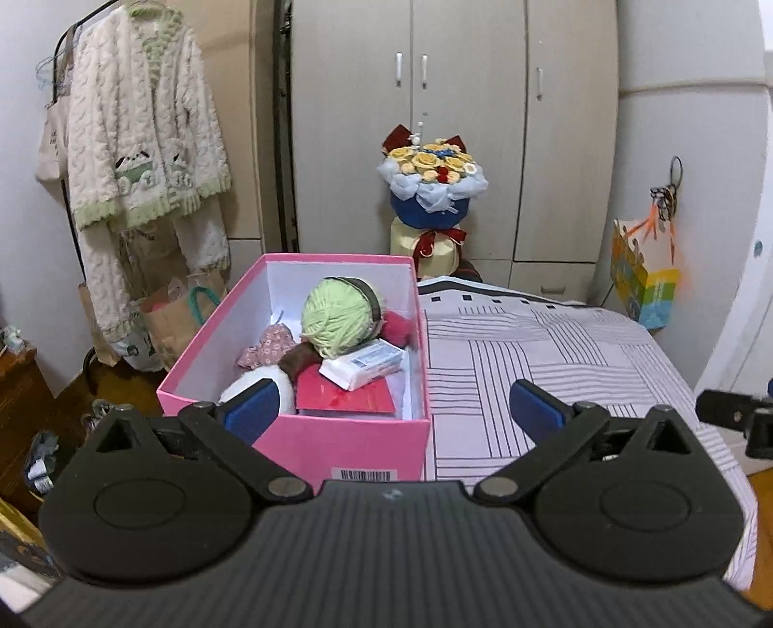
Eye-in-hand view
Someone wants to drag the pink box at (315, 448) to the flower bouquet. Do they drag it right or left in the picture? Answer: Right.
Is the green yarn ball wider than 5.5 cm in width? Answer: Yes.
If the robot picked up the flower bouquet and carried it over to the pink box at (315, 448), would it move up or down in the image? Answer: Down.
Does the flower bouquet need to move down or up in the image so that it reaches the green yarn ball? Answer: Down.
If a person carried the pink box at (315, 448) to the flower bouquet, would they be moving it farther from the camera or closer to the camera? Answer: Farther.
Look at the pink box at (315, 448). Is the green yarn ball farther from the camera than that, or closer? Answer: Farther.
